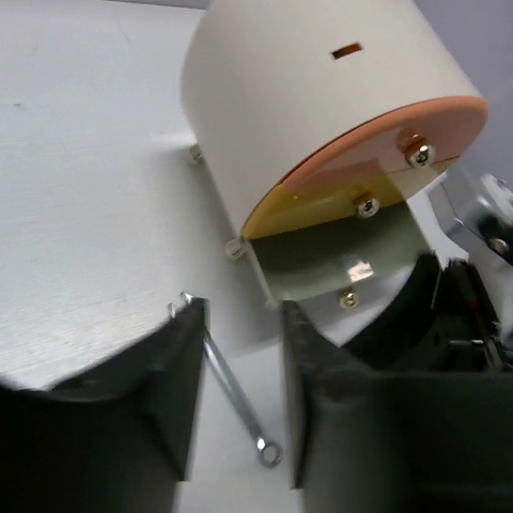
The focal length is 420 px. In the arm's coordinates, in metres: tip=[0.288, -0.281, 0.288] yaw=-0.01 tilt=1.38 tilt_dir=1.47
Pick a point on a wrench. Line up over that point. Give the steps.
Wrench: pixel (269, 451)
Going straight down, the gripper lands at: (127, 407)
Offset right in the picture ~ 0.138 m
Offset up in the picture ~ -0.033 m
Picture right, in the arm's axes = (cos(yaw), sin(yaw)) = (cos(-0.01), sin(-0.01)) = (1.000, -0.010)
Picture up, in the arm's axes = (-sin(yaw), cos(yaw)) = (0.010, 1.000)
Move = offset right * picture right + offset up * picture up = 0.138 * (1.000, -0.010) + (-0.033) * (0.010, 1.000) = (0.138, -0.034) m
Goal = tip + move = (0.288, -0.281) + (0.138, -0.034) = (0.426, -0.315) m
Distance to move = sqrt(0.138**2 + (-0.034)**2) = 0.142 m
Lined up already (within 0.02 m)? 0.142 >= 0.02, so no
